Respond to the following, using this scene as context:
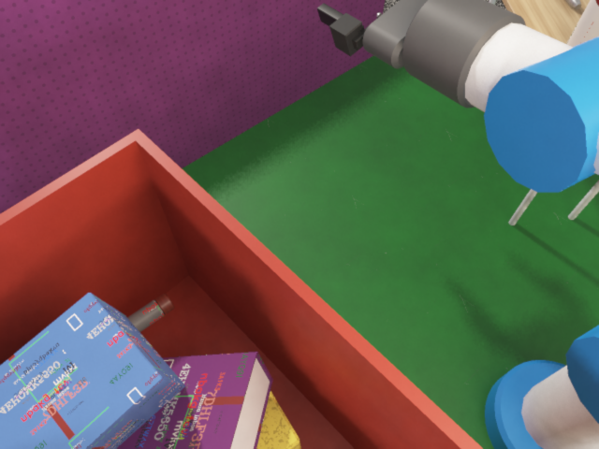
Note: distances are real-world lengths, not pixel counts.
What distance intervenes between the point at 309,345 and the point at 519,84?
8.55 inches

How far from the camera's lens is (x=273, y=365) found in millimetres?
493

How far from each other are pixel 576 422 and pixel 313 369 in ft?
0.638

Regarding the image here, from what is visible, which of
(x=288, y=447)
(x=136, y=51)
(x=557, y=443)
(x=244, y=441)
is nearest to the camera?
(x=244, y=441)

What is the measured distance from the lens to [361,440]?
0.410m

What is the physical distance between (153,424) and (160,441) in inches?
0.65

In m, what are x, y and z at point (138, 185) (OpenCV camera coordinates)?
(-0.126, -0.030, 0.393)

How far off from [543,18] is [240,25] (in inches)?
17.77

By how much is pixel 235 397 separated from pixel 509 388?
26.1 cm

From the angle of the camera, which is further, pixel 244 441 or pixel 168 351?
pixel 168 351

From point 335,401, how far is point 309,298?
140 mm

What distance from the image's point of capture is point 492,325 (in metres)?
0.520

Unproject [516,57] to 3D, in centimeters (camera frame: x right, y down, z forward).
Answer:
(14.1, -10.9, 32.8)

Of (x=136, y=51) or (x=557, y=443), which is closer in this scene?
(x=557, y=443)

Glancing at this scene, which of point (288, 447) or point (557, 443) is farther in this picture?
point (557, 443)

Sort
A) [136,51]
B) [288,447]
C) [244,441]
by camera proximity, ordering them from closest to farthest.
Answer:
1. [244,441]
2. [288,447]
3. [136,51]

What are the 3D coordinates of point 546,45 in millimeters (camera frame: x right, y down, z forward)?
(160, -116, 325)

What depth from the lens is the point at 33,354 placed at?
29.4 cm

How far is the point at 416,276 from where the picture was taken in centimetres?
54.9

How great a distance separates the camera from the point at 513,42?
1.091ft

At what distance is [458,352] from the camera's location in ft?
1.656

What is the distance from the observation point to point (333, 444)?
0.455 meters

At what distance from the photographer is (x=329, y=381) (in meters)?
0.368
